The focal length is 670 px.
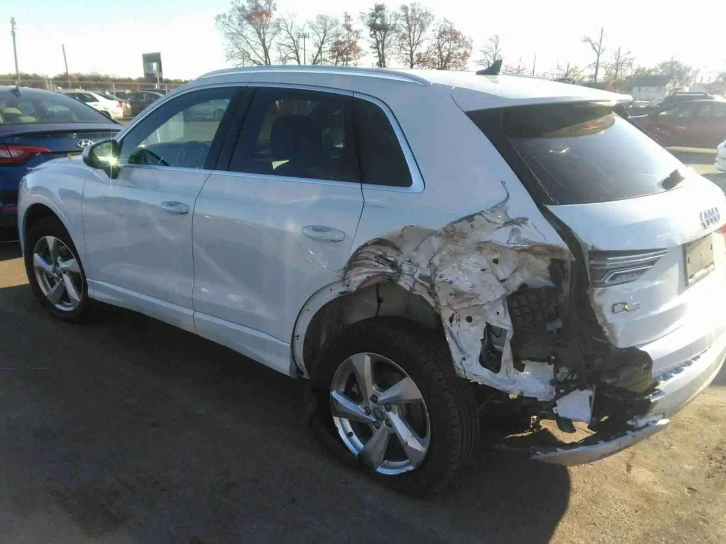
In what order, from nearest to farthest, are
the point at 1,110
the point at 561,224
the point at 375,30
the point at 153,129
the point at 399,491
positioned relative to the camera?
1. the point at 561,224
2. the point at 399,491
3. the point at 153,129
4. the point at 1,110
5. the point at 375,30

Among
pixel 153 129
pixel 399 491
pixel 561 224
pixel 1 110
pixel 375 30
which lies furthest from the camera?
pixel 375 30

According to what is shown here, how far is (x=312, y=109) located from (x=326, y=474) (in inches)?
71.9

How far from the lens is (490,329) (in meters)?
2.64

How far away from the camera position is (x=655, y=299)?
2670 millimetres

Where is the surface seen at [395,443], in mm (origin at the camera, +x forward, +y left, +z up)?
(3142, -152, -808)

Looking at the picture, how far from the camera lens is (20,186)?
204 inches

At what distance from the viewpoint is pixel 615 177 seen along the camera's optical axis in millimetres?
2900

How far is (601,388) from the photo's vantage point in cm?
258

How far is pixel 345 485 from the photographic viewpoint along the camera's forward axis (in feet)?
10.4

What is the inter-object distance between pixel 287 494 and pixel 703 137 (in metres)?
19.0

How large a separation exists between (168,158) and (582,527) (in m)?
3.02

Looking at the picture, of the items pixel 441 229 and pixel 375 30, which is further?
pixel 375 30

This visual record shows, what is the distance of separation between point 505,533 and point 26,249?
425 cm

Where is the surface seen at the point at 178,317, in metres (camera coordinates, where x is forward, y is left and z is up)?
(3.99, 1.11, -0.28)

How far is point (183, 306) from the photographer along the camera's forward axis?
393 cm

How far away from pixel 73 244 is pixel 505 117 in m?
3.28

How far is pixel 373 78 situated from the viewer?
3.24m

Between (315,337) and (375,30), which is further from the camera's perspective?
(375,30)

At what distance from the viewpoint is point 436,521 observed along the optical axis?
2.92 m

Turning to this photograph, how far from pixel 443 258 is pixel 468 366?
0.45 m

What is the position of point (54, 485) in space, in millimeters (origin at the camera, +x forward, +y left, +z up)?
(3065, 1448, -1004)

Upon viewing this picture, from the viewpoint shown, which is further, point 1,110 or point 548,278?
point 1,110
